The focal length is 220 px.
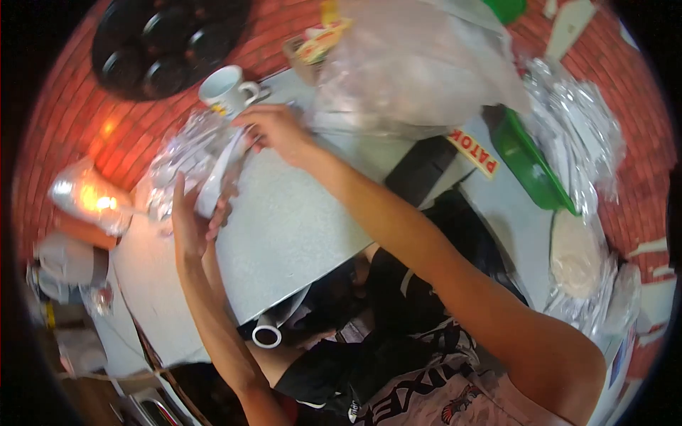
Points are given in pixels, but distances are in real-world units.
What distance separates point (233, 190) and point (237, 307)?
207 millimetres

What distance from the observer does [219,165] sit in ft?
0.957

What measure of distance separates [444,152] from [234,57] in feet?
1.677

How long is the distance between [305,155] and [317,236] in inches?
5.15

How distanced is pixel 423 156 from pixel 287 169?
29.3cm

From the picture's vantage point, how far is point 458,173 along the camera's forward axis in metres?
0.375

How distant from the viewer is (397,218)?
0.983 feet

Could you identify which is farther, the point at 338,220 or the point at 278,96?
the point at 278,96

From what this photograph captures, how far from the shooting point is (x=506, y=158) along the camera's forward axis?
0.374 meters

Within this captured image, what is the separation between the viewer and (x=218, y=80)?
28.8 cm

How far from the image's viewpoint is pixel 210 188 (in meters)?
0.291

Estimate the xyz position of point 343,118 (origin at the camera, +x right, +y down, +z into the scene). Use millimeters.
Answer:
(-10, -147, 298)

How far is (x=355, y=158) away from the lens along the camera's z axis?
38.4 centimetres

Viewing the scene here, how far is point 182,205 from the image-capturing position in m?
0.254

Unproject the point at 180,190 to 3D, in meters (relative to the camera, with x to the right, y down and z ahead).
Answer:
(-0.254, -0.041, 0.249)

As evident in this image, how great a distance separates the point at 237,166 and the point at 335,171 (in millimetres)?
198

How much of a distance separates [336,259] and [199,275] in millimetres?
223

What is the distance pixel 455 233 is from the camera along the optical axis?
0.654m

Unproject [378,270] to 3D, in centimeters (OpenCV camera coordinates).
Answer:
(6.6, 12.5, 51.2)
